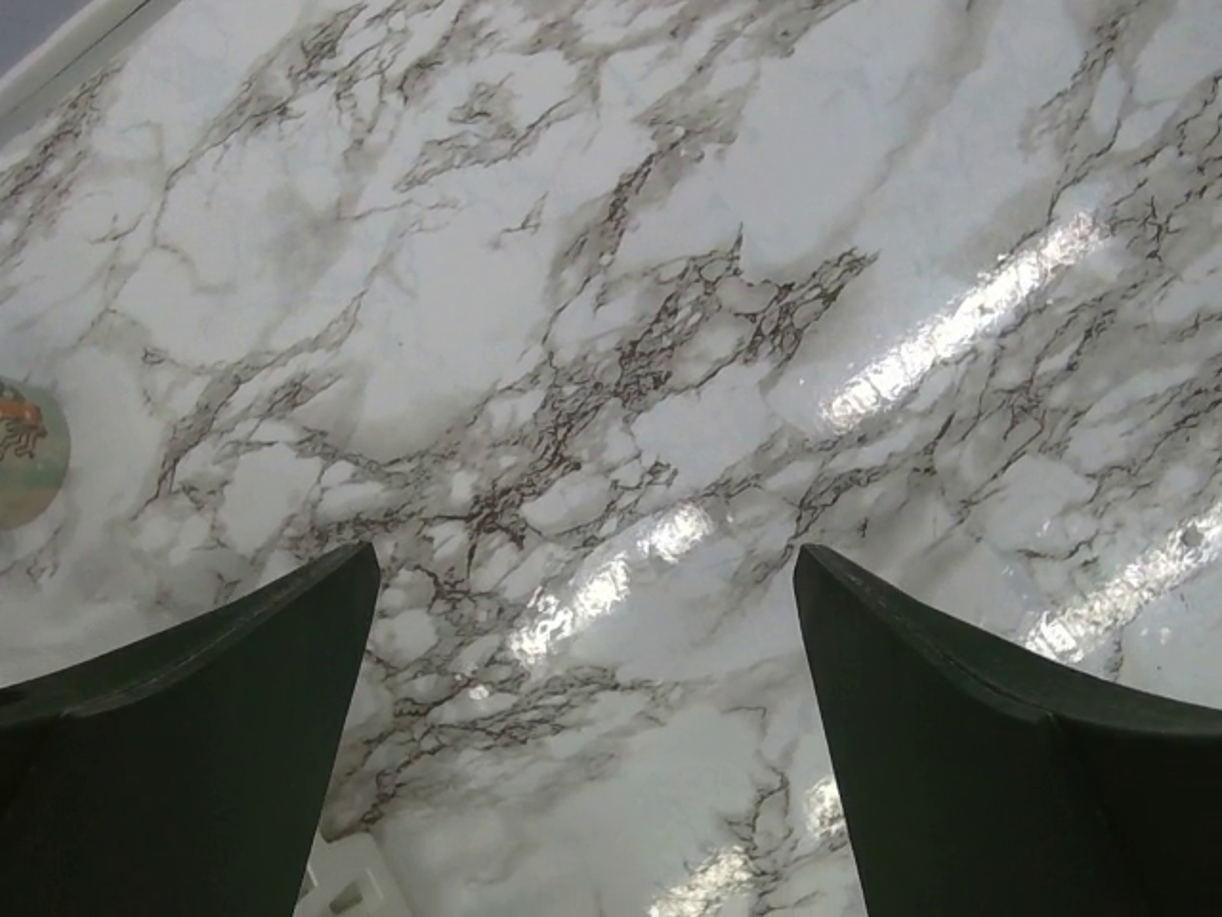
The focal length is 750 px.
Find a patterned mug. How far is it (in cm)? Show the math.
Position in the image: (35, 447)
Endpoints: (35, 388), (35, 516)
Span in the image = 516 - 388 = 128 px
Real span: about 6.3 cm
Depth = focal length * real span / span in the image = 750 * 6.3 / 128 = 36.9 cm
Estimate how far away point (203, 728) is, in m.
0.09
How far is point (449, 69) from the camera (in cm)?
35.7
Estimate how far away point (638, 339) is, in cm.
32.7
